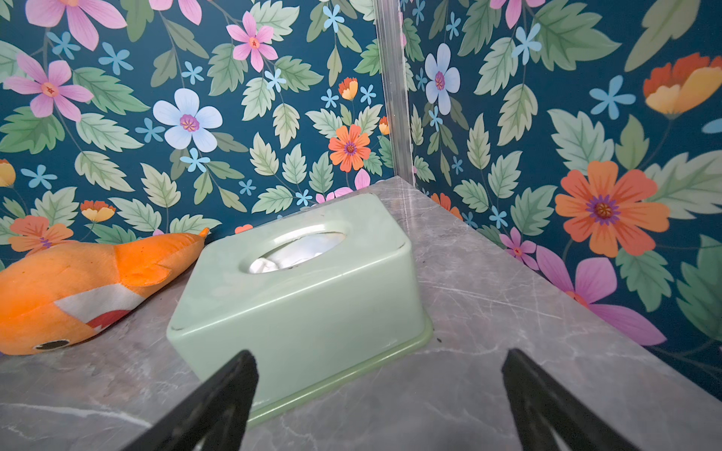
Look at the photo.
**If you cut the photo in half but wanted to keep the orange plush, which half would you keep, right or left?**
left

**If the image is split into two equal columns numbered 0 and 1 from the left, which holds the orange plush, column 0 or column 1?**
column 0

